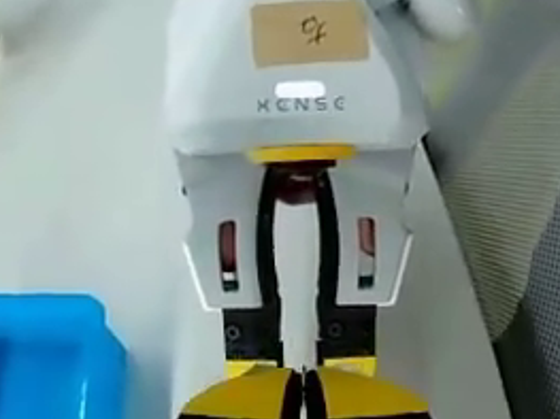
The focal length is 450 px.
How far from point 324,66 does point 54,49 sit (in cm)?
55.5

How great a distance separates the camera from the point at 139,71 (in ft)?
1.484

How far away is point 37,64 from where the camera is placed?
0.493 meters

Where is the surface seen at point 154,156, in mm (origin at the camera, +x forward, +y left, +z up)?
(361, 104, 43)

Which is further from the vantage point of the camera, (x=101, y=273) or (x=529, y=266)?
(x=101, y=273)

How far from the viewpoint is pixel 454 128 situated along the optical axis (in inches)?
12.94

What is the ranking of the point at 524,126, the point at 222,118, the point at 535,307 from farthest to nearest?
the point at 524,126, the point at 535,307, the point at 222,118

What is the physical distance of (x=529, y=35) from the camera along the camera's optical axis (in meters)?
0.255

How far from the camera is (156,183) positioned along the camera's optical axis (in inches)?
13.41

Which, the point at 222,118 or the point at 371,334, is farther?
the point at 371,334

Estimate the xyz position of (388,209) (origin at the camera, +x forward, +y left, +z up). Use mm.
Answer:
(162, -40, 0)

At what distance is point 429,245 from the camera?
28.3cm

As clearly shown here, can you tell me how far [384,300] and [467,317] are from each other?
0.369 ft

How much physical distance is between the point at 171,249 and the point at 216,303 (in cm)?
14.2

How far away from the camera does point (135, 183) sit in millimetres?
343

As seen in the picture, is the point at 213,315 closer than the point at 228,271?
No

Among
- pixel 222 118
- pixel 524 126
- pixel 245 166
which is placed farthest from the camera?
pixel 524 126

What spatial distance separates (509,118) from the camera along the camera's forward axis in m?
0.287

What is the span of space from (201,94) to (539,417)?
0.257m

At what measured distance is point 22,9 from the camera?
0.645m

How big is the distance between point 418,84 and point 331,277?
0.086 meters

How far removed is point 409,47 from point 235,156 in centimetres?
7.3

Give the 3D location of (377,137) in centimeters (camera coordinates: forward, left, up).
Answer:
(10.0, -2.2, 1.6)
